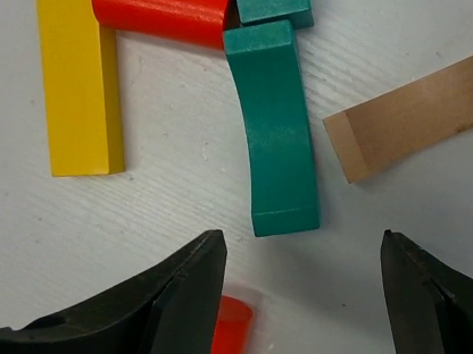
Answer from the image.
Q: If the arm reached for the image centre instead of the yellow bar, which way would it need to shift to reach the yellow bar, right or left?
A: left
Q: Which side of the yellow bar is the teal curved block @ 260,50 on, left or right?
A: right
